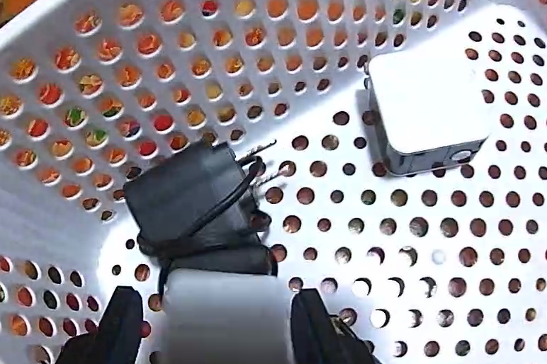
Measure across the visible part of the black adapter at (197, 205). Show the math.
Real size ≈ 4.9 cm
Endpoints: (187, 147), (210, 270)
Size in pixels = √((210 - 187)² + (270 - 147)²) = 125 px
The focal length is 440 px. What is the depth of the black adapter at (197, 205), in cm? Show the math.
Depth = focal length × real size / size in pixels = 440 × 4.9 / 125 = 17.2 cm
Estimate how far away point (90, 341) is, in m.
0.091
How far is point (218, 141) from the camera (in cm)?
19.1
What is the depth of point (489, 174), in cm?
17.3
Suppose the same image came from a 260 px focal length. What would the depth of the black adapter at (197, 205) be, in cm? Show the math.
Depth = focal length × real size / size in pixels = 260 × 4.9 / 125 = 10.2 cm
